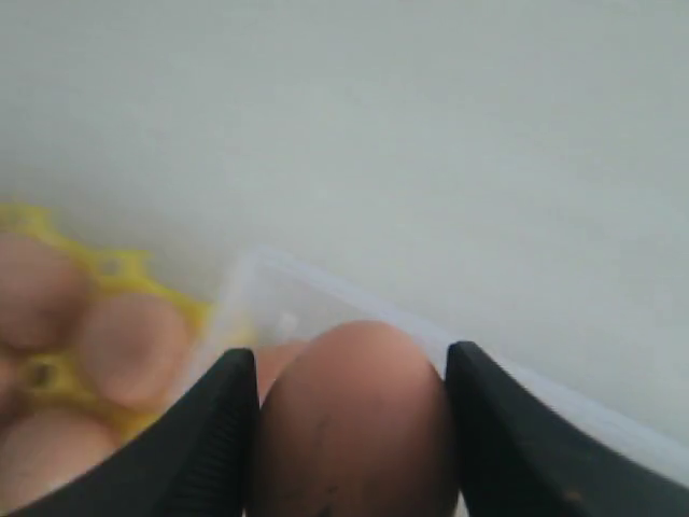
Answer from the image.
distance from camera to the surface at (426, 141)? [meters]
Roughly 0.267 m.
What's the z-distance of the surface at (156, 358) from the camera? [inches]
It's roughly 7.1 in from the lens.
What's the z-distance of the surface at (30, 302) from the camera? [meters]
Approximately 0.193 m.
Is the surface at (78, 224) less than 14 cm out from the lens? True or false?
False
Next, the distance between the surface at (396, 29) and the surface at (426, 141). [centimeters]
About 6.9 cm apart.
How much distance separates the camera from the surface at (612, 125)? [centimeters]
It's roughly 26.2 cm from the lens.
